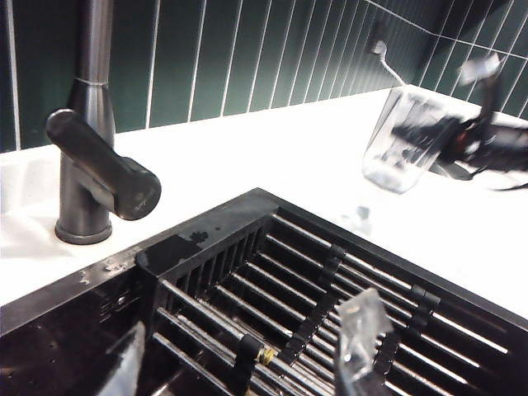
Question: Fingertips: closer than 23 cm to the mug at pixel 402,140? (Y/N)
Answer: N

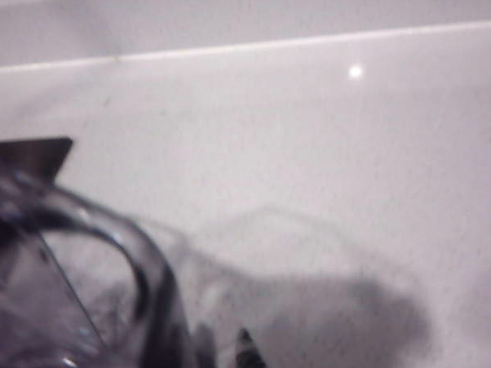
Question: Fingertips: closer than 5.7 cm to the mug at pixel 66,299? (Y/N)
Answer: N

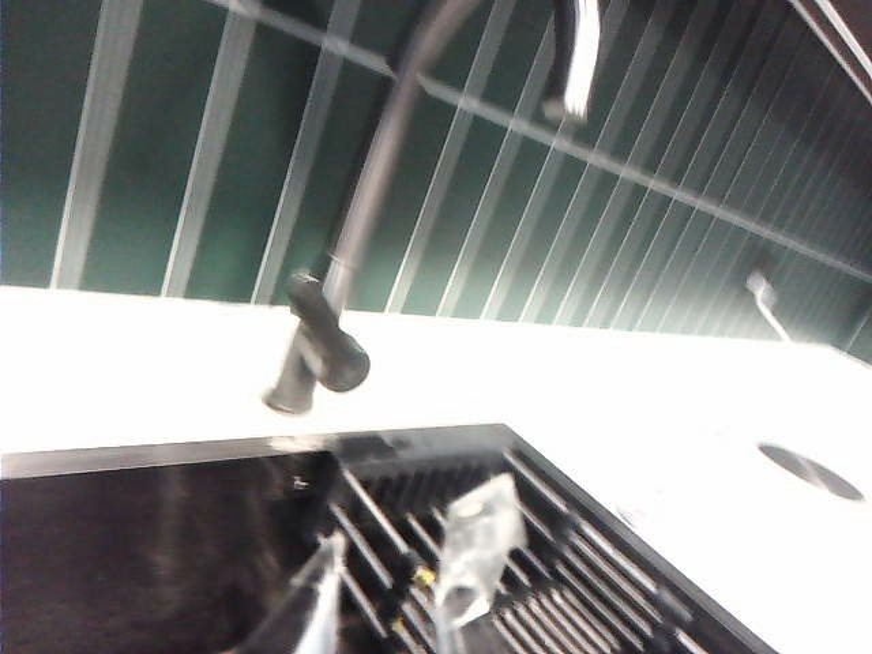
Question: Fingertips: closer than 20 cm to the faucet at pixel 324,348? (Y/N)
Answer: N

